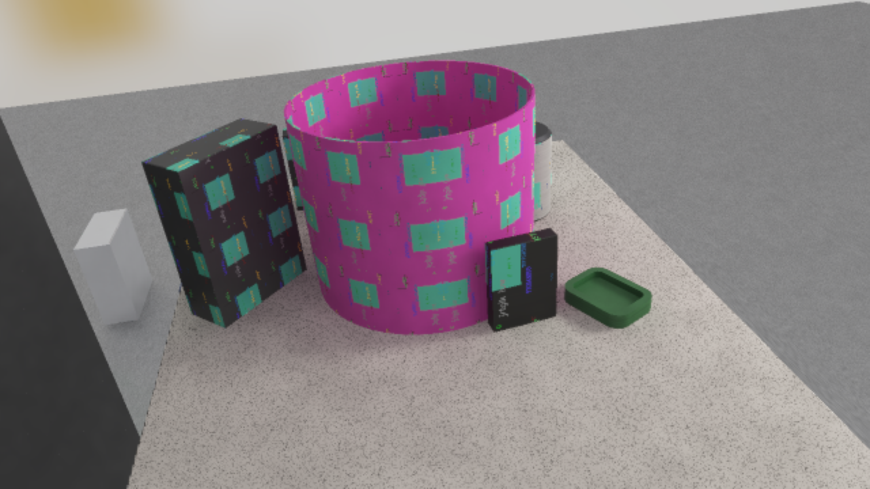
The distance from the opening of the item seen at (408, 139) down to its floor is 197 millimetres.
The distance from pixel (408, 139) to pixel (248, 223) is 225 millimetres.
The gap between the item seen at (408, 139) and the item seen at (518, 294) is 5 millimetres.
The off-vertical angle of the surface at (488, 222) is 0 degrees.
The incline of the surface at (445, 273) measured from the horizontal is 89 degrees.
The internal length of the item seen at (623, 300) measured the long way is 61 millimetres.
